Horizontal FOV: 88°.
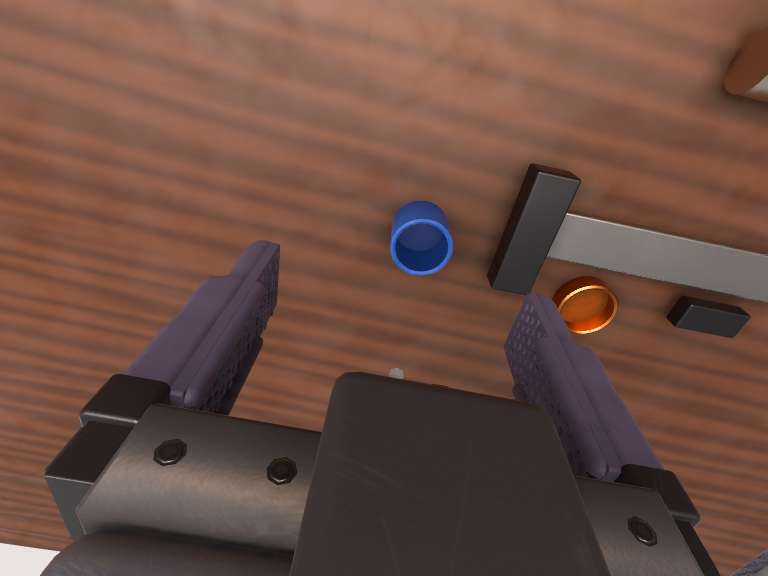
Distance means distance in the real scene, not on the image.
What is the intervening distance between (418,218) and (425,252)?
4.5 centimetres

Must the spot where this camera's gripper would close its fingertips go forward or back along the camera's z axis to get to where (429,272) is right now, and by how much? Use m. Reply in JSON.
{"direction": "forward", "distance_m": 0.105}

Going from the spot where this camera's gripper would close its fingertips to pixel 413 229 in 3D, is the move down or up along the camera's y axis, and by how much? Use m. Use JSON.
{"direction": "up", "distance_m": 0.045}

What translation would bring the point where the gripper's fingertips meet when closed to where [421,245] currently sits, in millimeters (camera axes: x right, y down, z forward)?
(21, -35, 130)

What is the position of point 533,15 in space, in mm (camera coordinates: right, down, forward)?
(81, -149, 217)

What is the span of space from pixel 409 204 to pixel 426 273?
4.9 centimetres

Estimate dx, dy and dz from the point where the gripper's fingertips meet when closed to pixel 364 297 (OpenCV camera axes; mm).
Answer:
(-21, 4, 159)

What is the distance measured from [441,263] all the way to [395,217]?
4.6cm

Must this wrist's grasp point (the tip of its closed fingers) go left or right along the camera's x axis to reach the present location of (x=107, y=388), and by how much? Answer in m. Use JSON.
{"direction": "left", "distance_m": 0.061}

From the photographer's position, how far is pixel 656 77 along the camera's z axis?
0.755 ft

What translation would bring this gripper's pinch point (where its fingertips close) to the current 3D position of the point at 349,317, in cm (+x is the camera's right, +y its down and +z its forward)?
(-3.4, 2.0, 17.0)

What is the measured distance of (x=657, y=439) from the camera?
1.272 ft

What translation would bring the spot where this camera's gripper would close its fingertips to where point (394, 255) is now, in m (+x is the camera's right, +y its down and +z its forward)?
(0.001, -0.025, 0.100)

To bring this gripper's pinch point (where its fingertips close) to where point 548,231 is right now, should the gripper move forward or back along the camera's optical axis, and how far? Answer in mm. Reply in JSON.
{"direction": "forward", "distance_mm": 97}

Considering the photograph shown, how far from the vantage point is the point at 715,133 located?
24.4cm

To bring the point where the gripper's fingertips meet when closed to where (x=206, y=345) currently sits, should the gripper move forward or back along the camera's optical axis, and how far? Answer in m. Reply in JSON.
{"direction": "back", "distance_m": 0.060}

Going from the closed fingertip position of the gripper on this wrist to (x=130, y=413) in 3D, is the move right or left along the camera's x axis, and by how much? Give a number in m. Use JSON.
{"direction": "left", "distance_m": 0.054}

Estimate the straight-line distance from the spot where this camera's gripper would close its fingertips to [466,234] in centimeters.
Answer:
14.5

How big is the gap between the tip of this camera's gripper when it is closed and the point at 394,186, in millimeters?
133

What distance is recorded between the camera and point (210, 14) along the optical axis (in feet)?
0.734
